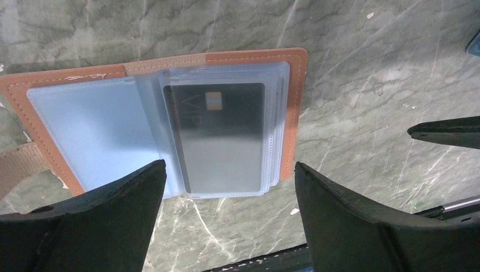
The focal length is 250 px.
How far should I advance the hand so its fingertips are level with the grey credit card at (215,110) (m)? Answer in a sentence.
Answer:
In the gripper's forward direction, the gap from the tips to the grey credit card at (215,110) measures 0.018 m.
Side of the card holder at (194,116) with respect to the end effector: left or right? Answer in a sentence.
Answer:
Aligning the TCP with the card holder at (194,116) requires a shift to the left.
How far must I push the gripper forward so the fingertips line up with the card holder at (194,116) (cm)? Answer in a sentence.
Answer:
Along where the gripper points, the separation between its tips and the card holder at (194,116) is 1.6 cm.
